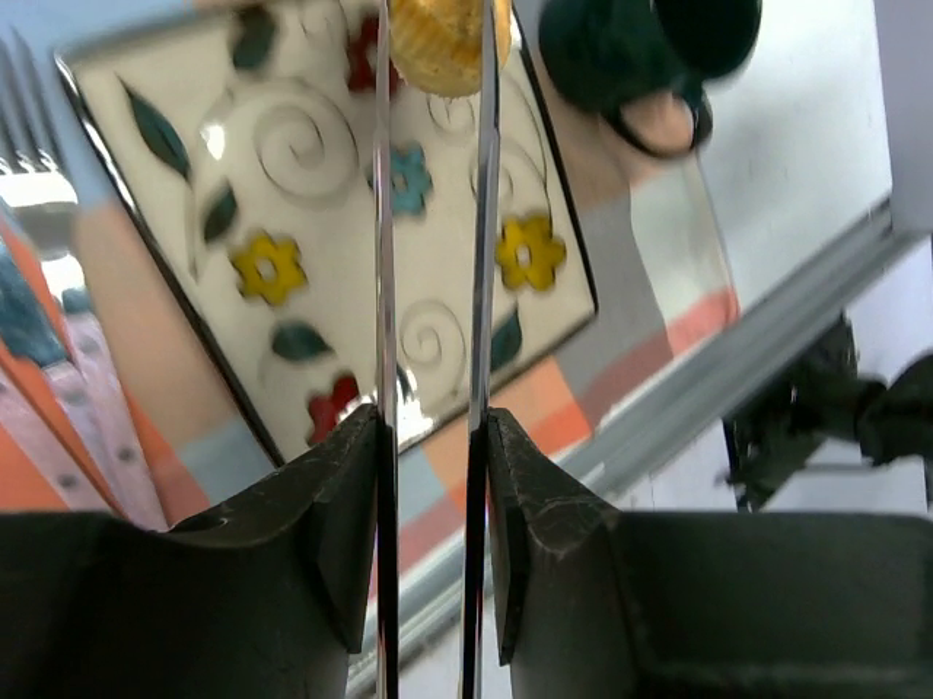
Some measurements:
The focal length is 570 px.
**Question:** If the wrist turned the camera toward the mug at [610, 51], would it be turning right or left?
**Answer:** right

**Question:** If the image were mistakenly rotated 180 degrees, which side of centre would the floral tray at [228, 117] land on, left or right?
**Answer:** right

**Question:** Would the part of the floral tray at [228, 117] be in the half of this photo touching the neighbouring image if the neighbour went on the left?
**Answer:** yes

